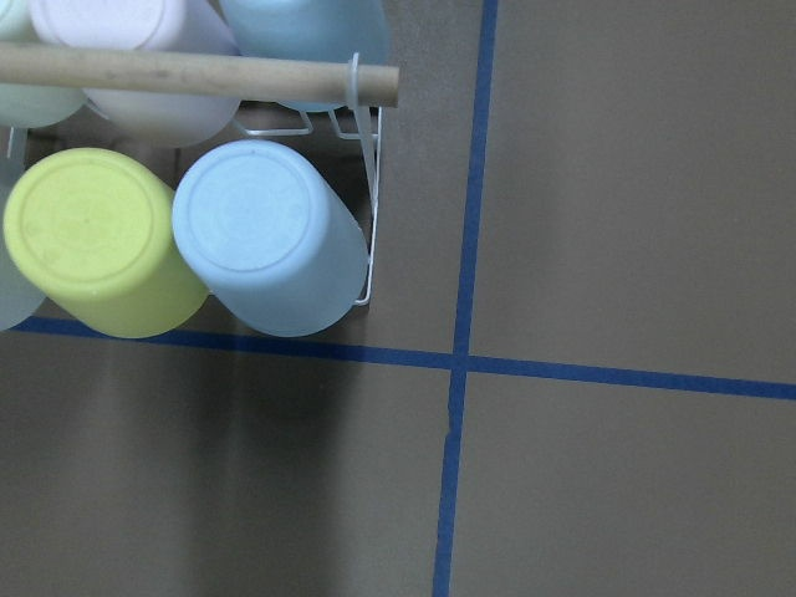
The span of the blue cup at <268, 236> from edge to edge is 0.059 meters.
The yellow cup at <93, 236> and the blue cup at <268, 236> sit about 0.063 meters from each other.
